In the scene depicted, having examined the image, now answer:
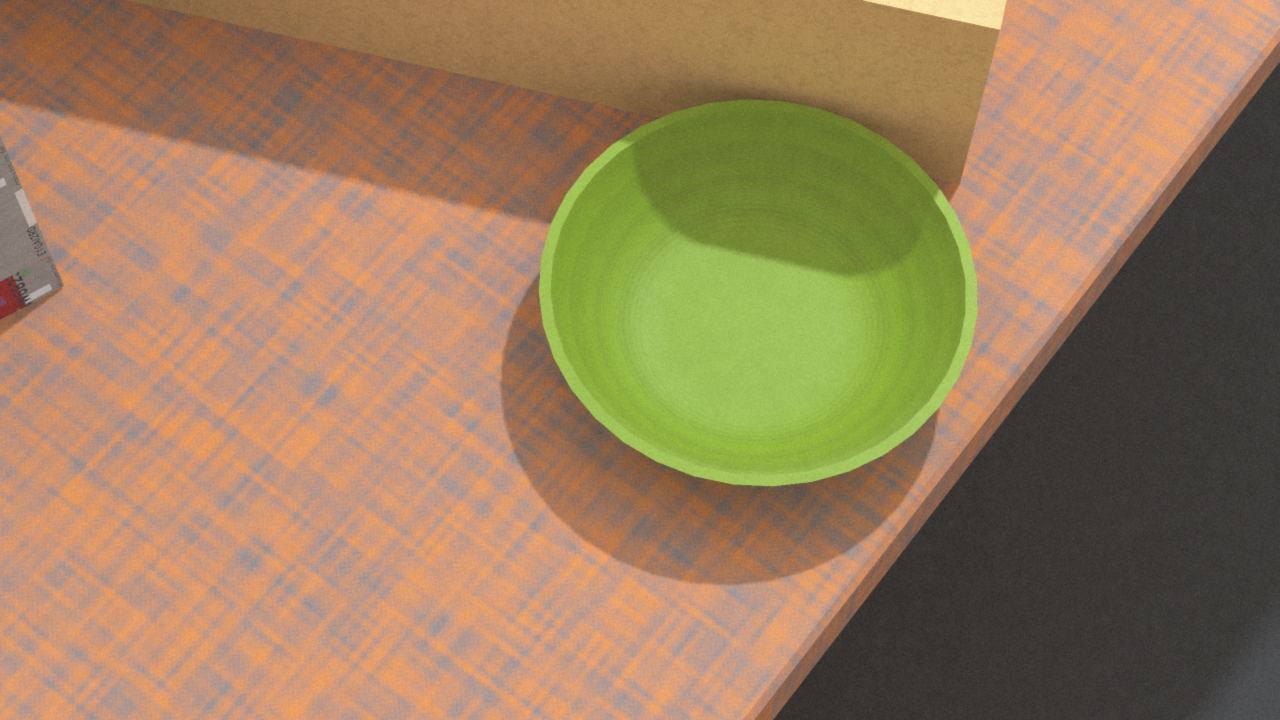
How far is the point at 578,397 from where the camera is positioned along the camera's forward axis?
1.974 feet

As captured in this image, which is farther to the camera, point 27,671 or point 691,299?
point 691,299

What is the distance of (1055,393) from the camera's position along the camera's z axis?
1481 mm

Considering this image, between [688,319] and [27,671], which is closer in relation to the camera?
[27,671]

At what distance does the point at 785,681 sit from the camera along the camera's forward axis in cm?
60.1

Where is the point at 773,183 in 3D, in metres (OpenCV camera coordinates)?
(0.036, -0.048, 0.650)

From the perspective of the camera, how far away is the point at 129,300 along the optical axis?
64.3 centimetres

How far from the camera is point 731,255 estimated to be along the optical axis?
64.7cm

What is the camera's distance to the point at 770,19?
2.021 ft

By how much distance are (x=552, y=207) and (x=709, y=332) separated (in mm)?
59

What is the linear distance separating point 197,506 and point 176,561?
1.6 centimetres

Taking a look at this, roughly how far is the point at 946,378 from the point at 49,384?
0.235 m

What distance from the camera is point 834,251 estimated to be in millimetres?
647

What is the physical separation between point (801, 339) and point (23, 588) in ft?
0.693

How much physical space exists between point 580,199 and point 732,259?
47mm

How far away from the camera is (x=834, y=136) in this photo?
2.103ft

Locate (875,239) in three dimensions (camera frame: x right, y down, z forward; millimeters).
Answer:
(63, -32, 643)

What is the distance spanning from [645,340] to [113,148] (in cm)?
16.0

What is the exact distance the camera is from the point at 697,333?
0.636 meters

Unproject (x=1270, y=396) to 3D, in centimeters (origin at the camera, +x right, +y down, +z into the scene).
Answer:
(39.1, 2.3, 148.2)
